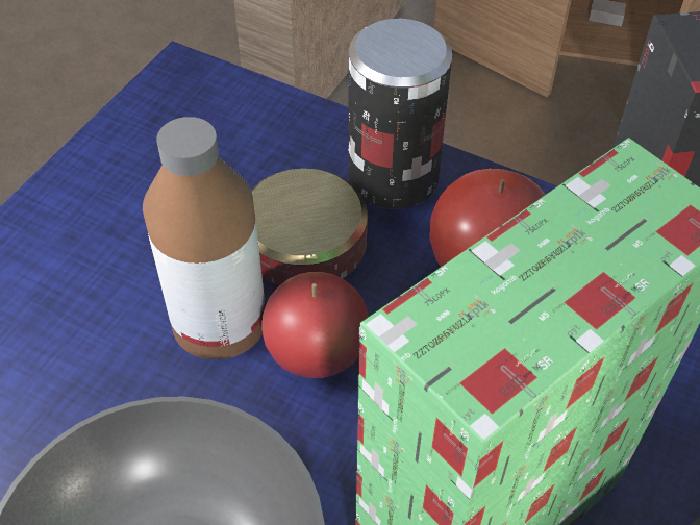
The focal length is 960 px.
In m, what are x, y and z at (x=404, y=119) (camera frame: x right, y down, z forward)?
(0.035, -0.091, 0.609)

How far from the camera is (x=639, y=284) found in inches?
13.73

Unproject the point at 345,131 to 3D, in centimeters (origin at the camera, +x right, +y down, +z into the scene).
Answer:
(-0.3, -10.0, 73.1)

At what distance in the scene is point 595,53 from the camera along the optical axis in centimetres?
200.4

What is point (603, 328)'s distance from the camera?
0.336m

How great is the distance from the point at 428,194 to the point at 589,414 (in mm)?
316

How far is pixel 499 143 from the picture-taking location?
1.849 meters

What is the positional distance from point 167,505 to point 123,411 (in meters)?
0.059

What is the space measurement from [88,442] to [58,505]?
0.118 feet

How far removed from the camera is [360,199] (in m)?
0.643

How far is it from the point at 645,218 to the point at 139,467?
31.8cm

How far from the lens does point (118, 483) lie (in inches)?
21.15

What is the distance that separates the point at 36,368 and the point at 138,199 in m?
0.147

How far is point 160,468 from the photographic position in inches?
21.36

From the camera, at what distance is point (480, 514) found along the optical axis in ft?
1.206

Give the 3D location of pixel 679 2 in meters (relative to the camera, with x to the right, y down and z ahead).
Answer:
(0.741, -0.585, 2.117)

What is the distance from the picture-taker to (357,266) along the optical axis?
2.134 feet

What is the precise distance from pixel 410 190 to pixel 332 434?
7.34 inches
